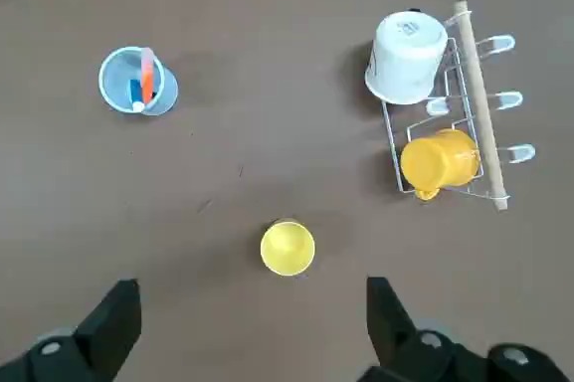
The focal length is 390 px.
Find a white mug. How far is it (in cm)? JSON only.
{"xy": [406, 57], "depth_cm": 45.7}
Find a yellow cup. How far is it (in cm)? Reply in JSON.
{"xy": [288, 248], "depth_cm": 58.0}
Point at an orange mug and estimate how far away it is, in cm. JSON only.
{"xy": [440, 160], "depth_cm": 45.8}
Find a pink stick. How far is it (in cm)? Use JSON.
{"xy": [147, 78], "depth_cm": 53.1}
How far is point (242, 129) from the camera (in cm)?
61.8
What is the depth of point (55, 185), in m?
0.618
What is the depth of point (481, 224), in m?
0.619
